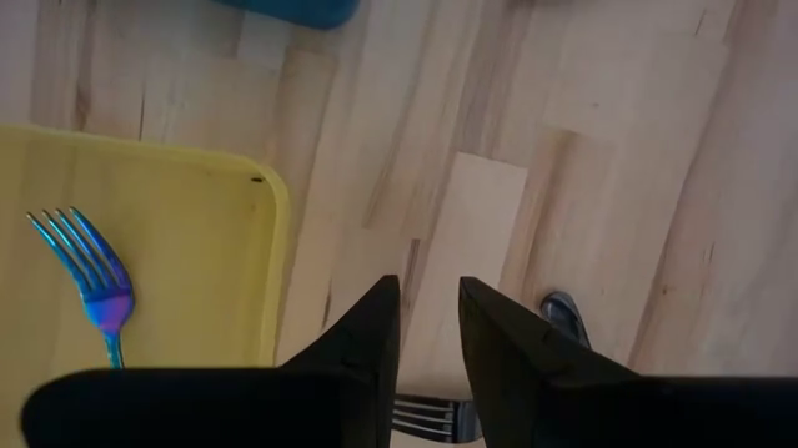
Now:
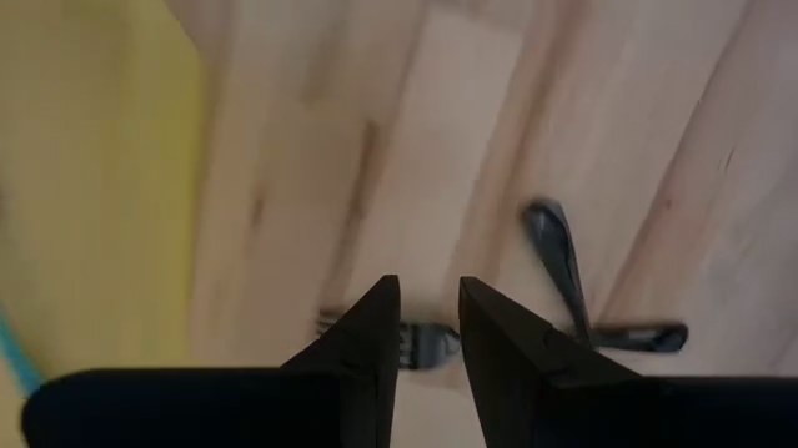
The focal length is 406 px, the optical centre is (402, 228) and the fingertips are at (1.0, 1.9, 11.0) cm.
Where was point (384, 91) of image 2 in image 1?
[424, 216]
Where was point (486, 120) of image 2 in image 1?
[503, 233]
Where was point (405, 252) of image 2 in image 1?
[443, 337]
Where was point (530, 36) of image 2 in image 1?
[533, 169]
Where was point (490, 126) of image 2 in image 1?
[506, 238]
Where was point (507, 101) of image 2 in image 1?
[519, 218]
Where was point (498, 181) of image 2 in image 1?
[516, 280]
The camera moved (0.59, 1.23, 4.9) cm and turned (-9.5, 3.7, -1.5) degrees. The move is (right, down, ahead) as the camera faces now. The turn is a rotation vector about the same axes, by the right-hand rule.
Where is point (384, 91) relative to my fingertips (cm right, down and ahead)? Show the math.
In image 1: (424, 216)
Lens distortion: small
With the camera's turn undone = (424, 216) rotated by (9.5, -3.7, 1.5) degrees = (399, 148)
Parallax in y = 148 - 91 = 57 px
Pixels from centre = 148 - 228 = -80 px
Depth = (focal length * move down - pixels from centre * move ahead) / parallax = (406 * 1.23 - (-80) * 4.9) / 57 = (499.38 - (-392)) / 57 = 891.38 / 57 = 15.6 cm
Right of the camera = (x - centre x) * depth / focal length = (384 - 402) * 15.6 / 406 = -0.7 cm
Down from the camera = (y - centre y) * depth / focal length = (91 - 228) * 15.6 / 406 = -5.3 cm
From the fingertips = (right, down, depth) - fingertips = (-0.7, -5.3, 15.6) - (1.0, 1.9, 11.0) = (-1.7, -7.2, 4.6) cm
Would closing now pinch that exact spot? no
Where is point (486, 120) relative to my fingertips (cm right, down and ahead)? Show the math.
In image 1: (503, 233)
Lens distortion: small
With the camera's turn undone = (503, 233) rotated by (9.5, -3.7, 1.5) degrees = (477, 168)
Parallax in y = 168 - 120 = 48 px
Pixels from centre = 168 - 228 = -60 px
Depth = (focal length * move down - pixels from centre * move ahead) / parallax = (406 * 1.23 - (-60) * 4.9) / 48 = (499.38 - (-294)) / 48 = 793.38 / 48 = 16.5 cm
Right of the camera = (x - centre x) * depth / focal length = (486 - 402) * 16.5 / 406 = 3.4 cm
Down from the camera = (y - centre y) * depth / focal length = (120 - 228) * 16.5 / 406 = -4.4 cm
From the fingertips = (right, down, depth) - fingertips = (3.4, -4.4, 16.5) - (1.0, 1.9, 11.0) = (2.4, -6.3, 5.5) cm
Would closing now pinch that exact spot? no
